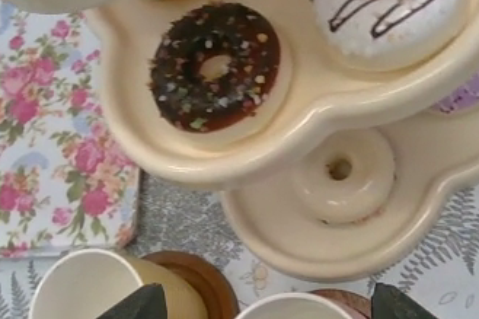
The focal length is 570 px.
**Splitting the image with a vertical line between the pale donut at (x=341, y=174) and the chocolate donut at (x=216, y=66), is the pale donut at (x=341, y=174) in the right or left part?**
right

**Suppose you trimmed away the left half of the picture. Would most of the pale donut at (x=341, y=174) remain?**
yes

